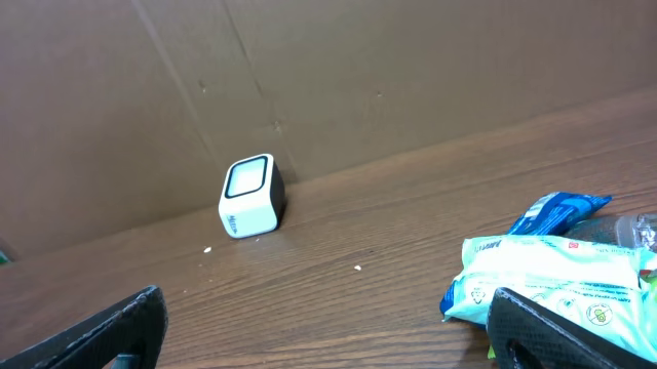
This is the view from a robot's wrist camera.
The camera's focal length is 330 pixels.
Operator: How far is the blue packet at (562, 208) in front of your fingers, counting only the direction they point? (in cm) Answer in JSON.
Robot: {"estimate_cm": 19.4}
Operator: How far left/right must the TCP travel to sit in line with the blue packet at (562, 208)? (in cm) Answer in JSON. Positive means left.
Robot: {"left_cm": -21.5}
